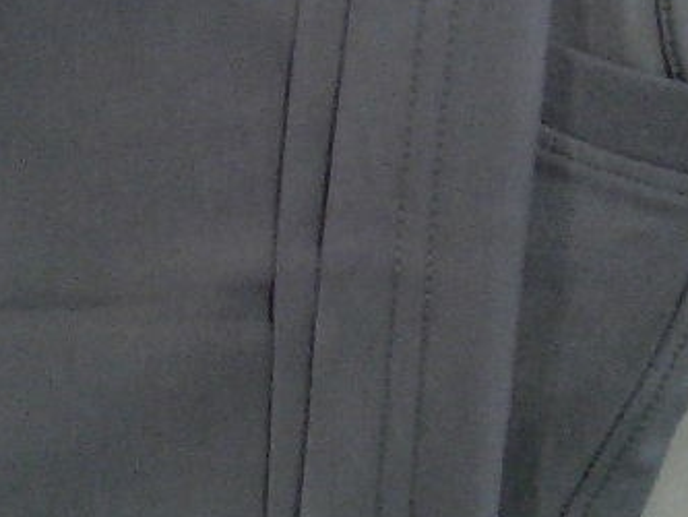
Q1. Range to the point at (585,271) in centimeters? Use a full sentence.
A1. Seen from the camera, the point at (585,271) lies at a depth of 19.2 centimeters.

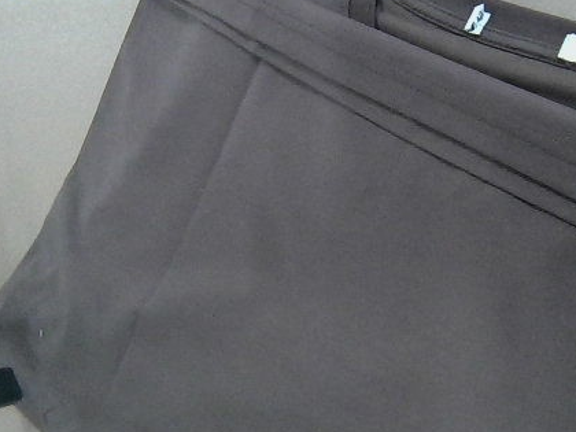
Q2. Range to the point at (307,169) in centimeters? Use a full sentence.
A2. Seen from the camera, the point at (307,169) lies at a depth of 35.0 centimeters.

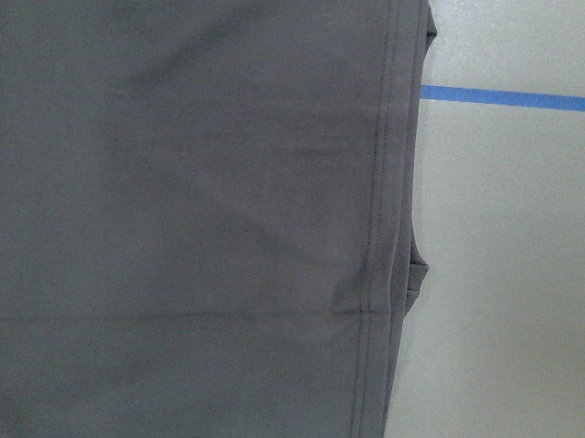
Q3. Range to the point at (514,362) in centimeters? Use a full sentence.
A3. Seen from the camera, the point at (514,362) lies at a depth of 29.6 centimeters.

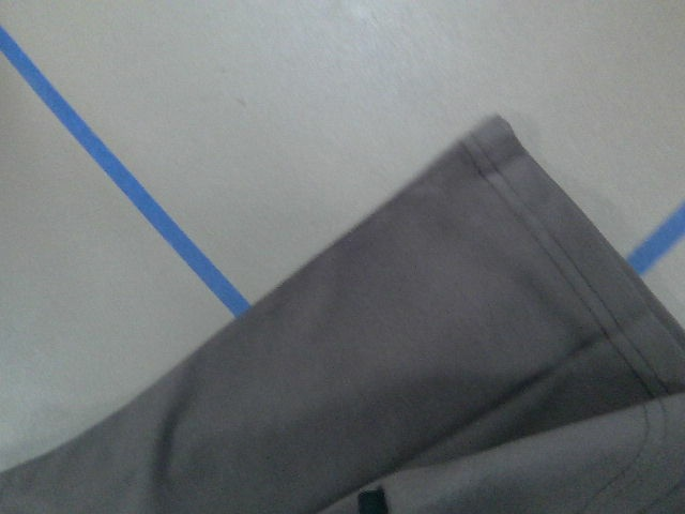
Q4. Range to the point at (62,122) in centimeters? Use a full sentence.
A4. Seen from the camera, the point at (62,122) lies at a depth of 27.3 centimeters.

